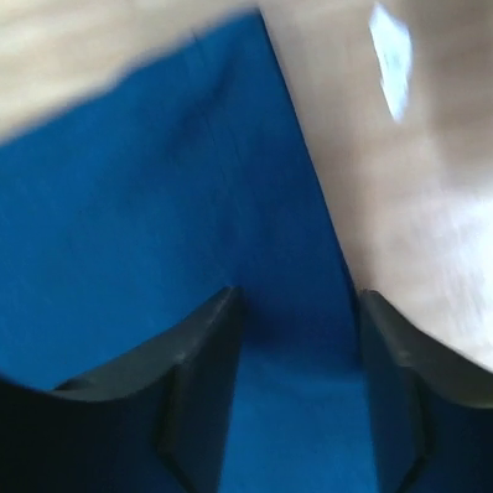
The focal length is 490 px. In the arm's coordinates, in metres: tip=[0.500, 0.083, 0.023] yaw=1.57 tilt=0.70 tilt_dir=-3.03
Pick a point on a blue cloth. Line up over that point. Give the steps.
Blue cloth: pixel (165, 192)
Spot straight below the gripper: (297, 303)
Gap right in the image ≈ -0.039 m
Gap up in the image ≈ 0.034 m
Image right, in the arm's axes = (cos(yaw), sin(yaw)) = (cos(1.57), sin(1.57)) = (0.001, 1.000)
Image up, in the arm's axes = (-sin(yaw), cos(yaw)) = (-1.000, 0.001)
Move = gap right × image right + gap up × image up = -0.039 × (0.001, 1.000) + 0.034 × (-1.000, 0.001) = (-0.034, -0.039) m
Target = tip + move = (0.500, 0.083) + (-0.034, -0.039) = (0.466, 0.044) m
Length of the move = √((-0.034)² + (-0.039)²) = 0.052 m
Lined up before moving (within 0.02 m)? 0.052 ≥ 0.02, so no
